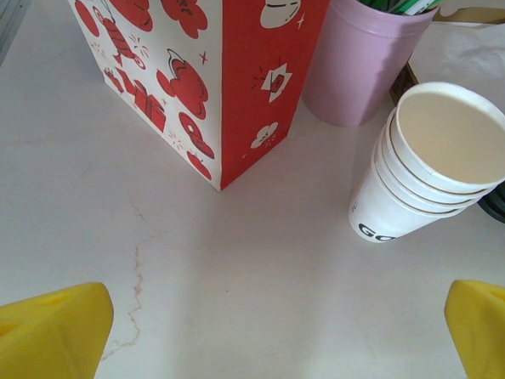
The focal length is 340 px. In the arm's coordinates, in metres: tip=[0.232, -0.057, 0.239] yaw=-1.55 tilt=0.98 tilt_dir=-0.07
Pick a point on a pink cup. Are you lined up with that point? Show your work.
Pink cup: at (367, 43)
Spot straight below the gripper: (243, 344)
Gap right in the image ≈ 0.100 m
Gap up in the image ≈ 0.247 m
Image right, in the arm's axes = (cos(yaw), sin(yaw)) = (cos(-1.55), sin(-1.55)) = (0.021, -1.000)
Image up, in the arm's axes = (-sin(yaw), cos(yaw)) = (1.000, 0.021)
Move = gap right × image right + gap up × image up = 0.100 × (0.021, -1.000) + 0.247 × (1.000, 0.021) = (0.249, -0.095) m
Goal = tip + move = (0.232, -0.057) + (0.249, -0.095) = (0.481, -0.152) m
Distance to move = √(0.249² + (-0.095)²) = 0.267 m
Lined up (within 0.02 m)? 0.267 ≥ 0.02, so no
